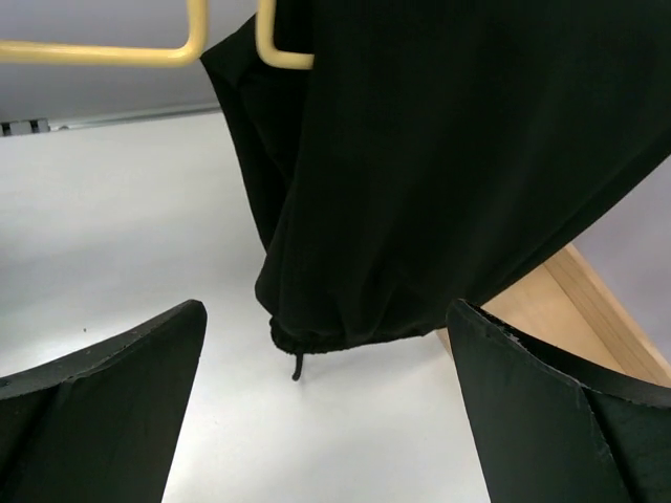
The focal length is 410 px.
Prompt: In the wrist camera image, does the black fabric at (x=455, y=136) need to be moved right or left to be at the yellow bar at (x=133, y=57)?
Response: left

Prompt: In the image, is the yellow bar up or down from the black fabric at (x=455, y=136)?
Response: up

